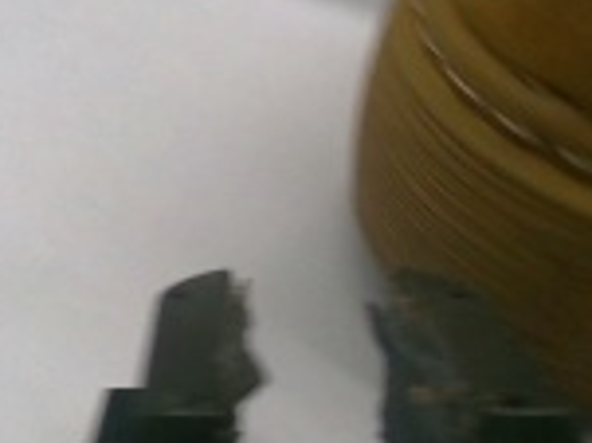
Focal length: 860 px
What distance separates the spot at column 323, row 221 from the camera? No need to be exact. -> 168mm.
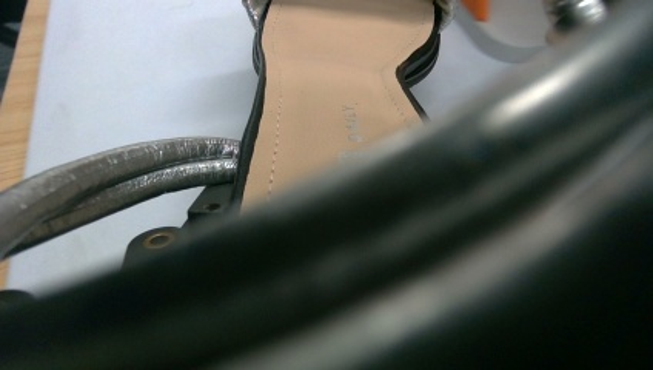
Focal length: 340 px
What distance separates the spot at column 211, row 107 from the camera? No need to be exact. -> 179mm.
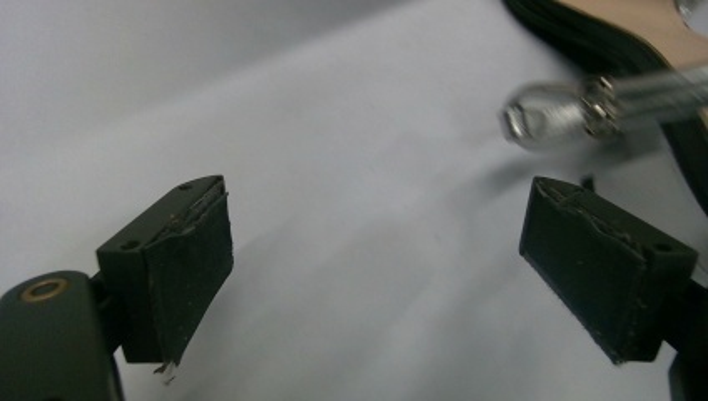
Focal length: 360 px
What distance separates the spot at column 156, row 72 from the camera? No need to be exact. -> 143mm.
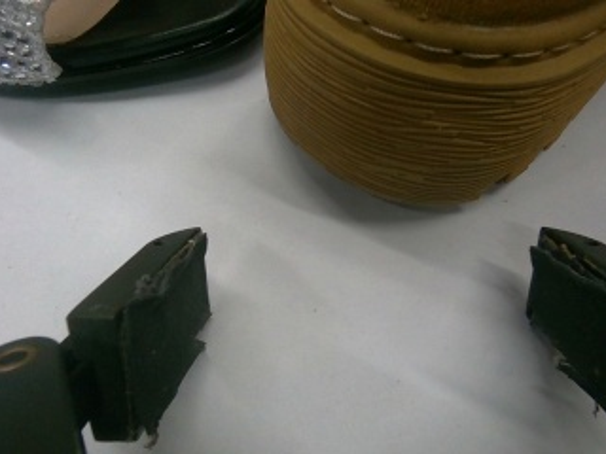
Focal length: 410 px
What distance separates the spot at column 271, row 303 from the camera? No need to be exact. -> 106mm.
